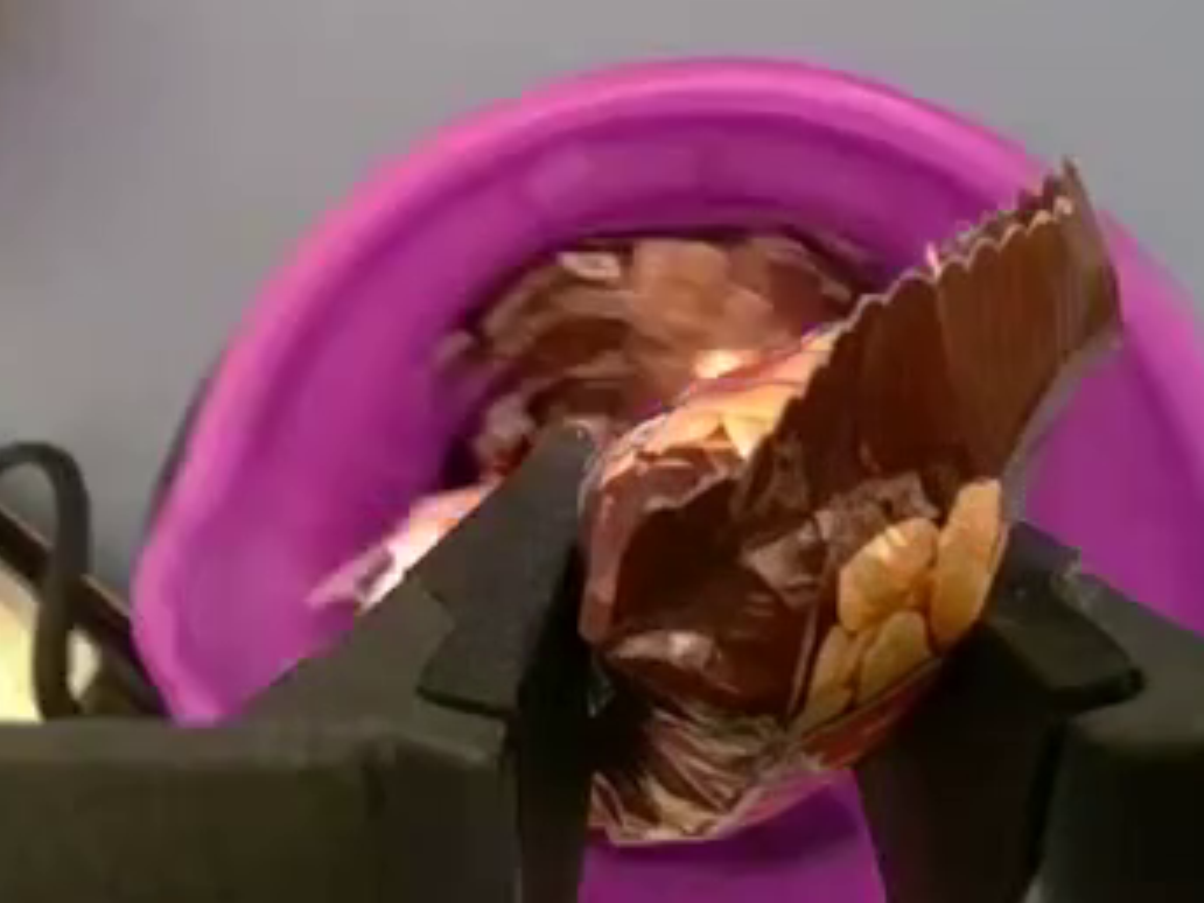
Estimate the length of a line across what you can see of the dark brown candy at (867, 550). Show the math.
Actual span ≈ 2.2 cm
Endpoints: (756, 364), (936, 664)
Span in pixels = √((936 − 756)² + (664 − 364)²) = 350 px
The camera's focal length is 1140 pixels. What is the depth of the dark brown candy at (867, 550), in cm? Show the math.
Depth = focal length × actual span ÷ span in pixels = 1140 × 2.2 ÷ 350 = 7.2 cm
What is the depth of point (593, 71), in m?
0.311
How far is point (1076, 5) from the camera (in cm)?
30.4
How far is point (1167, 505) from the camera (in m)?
0.174
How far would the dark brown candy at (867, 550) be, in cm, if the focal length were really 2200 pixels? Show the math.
Depth = focal length × actual span ÷ span in pixels = 2200 × 2.2 ÷ 350 = 13.8 cm
